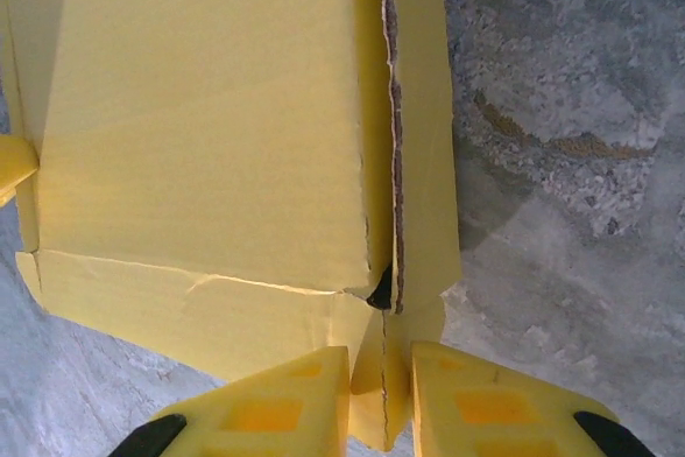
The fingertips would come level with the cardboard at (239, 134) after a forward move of 4 cm.
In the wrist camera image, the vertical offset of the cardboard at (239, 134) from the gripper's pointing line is 4 cm up.
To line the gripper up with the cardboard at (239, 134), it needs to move 3 cm to the left.
